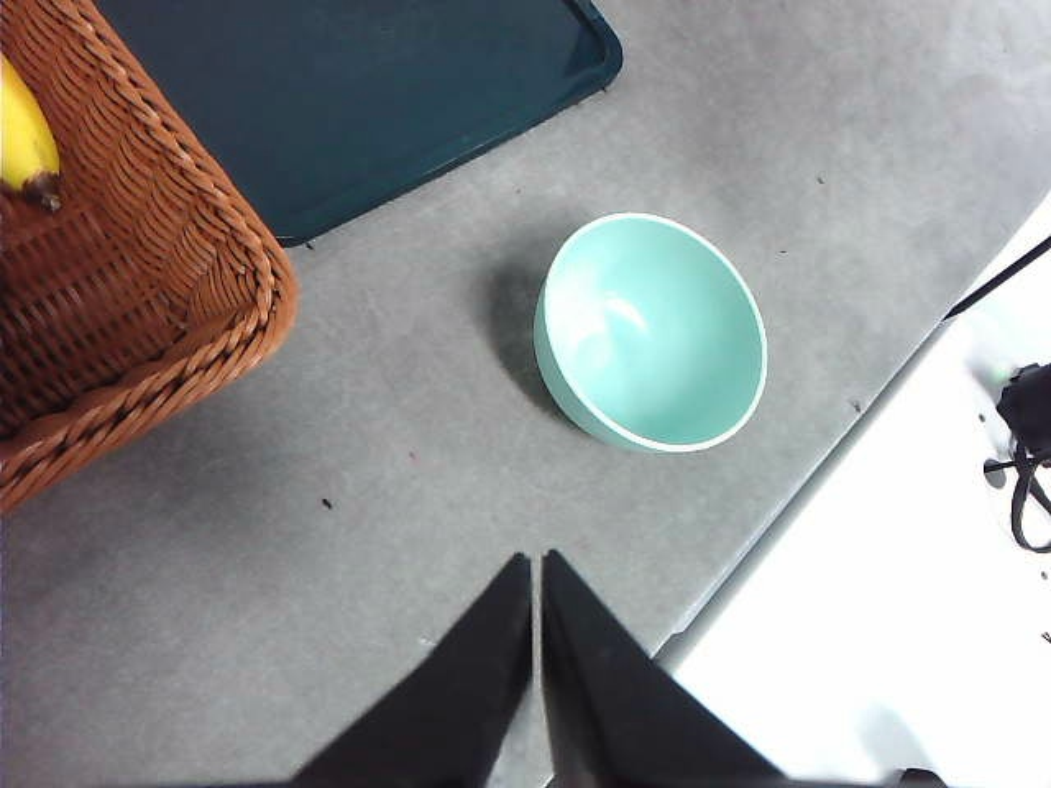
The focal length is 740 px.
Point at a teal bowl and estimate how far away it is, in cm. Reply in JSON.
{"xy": [652, 334], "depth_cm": 40.8}
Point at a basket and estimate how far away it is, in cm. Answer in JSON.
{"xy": [133, 279], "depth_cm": 31.0}
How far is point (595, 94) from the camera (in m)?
0.454
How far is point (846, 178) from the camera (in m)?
0.523
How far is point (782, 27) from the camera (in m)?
0.546
